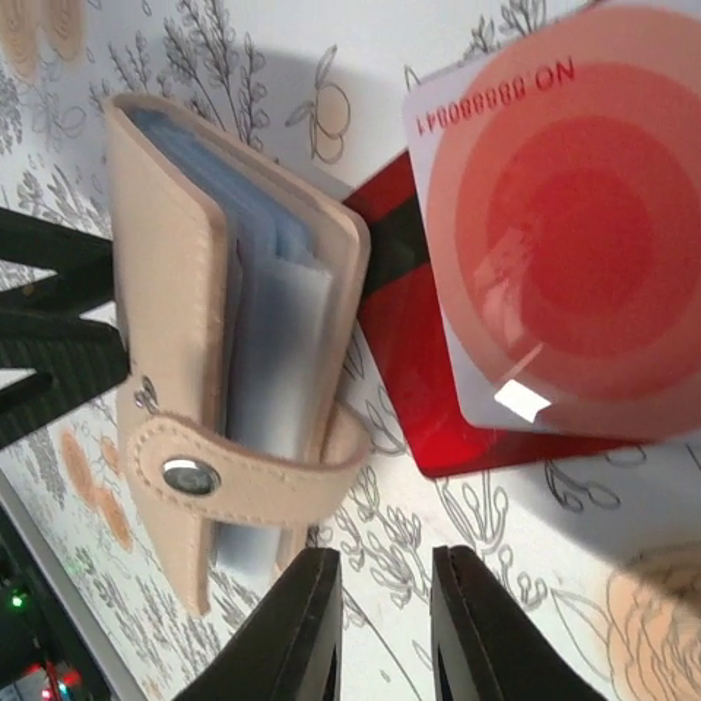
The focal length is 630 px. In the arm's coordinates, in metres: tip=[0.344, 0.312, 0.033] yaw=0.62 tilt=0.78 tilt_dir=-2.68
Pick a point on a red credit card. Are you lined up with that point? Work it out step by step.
Red credit card: at (454, 449)
Spot straight below the gripper: (487, 518)
Offset right in the image ≈ -0.007 m
Offset up in the image ≈ 0.011 m
Image right, in the arm's axes = (cos(yaw), sin(yaw)) = (cos(0.62), sin(0.62)) = (0.814, 0.581)
Image up, in the arm's axes = (-sin(yaw), cos(yaw)) = (-0.581, 0.814)
Move = offset right × image right + offset up × image up = -0.007 × (0.814, 0.581) + 0.011 × (-0.581, 0.814) = (-0.012, 0.005) m
Goal = tip + move = (0.344, 0.312) + (-0.012, 0.005) = (0.332, 0.317) m
Distance to move = √((-0.012)² + 0.005²) = 0.013 m
Lined up (within 0.02 m)? 0.013 < 0.02, so yes
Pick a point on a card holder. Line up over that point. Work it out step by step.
Card holder: at (205, 482)
Spot straight below the gripper: (487, 518)
Offset right in the image ≈ -0.034 m
Offset up in the image ≈ 0.008 m
Image right, in the arm's axes = (cos(yaw), sin(yaw)) = (cos(0.62), sin(0.62)) = (0.814, 0.581)
Image up, in the arm's axes = (-sin(yaw), cos(yaw)) = (-0.581, 0.814)
Move = offset right × image right + offset up × image up = -0.034 × (0.814, 0.581) + 0.008 × (-0.581, 0.814) = (-0.032, -0.013) m
Goal = tip + move = (0.344, 0.312) + (-0.032, -0.013) = (0.312, 0.299) m
Distance to move = √((-0.032)² + (-0.013)²) = 0.035 m
Lined up already (within 0.02 m)? 0.035 ≥ 0.02, so no
